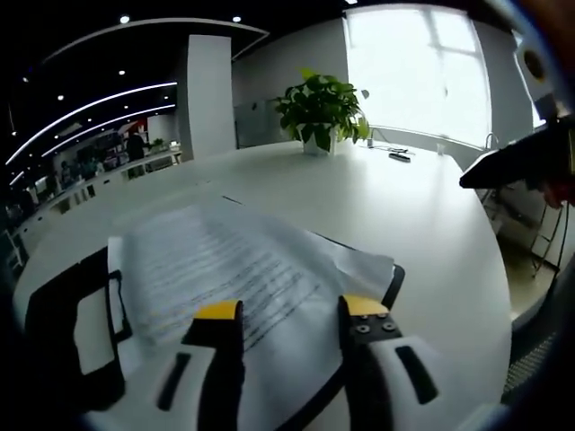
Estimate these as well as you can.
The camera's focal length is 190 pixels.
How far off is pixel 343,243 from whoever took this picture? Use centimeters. Approx. 19.7 cm
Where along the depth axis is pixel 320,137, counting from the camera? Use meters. Approx. 0.610 m
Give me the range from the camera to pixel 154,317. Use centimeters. Approx. 9.8 cm
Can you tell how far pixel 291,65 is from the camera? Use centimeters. Approx. 228.4 cm
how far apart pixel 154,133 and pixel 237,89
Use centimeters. Approx. 362.7 cm
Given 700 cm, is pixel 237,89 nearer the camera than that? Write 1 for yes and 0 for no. 1
